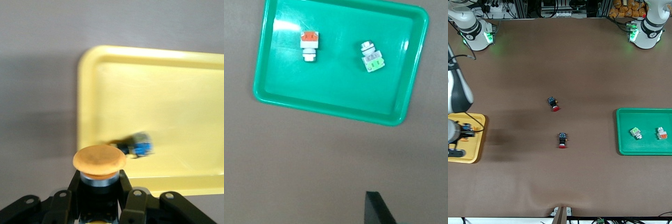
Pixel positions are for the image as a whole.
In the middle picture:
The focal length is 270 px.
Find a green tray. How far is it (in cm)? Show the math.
Position in the image: (343, 92)
Endpoints: (260, 41), (416, 68)
Size in pixels = √((416 - 260)² + (68 - 41)²) = 158 px
Real size ≈ 33.5 cm
Distance from the camera = focal length × real size / size in pixels = 270 × 33.5 / 158 = 57.2 cm
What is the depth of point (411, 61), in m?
0.566
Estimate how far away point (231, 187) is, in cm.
66.5
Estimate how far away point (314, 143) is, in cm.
63.0
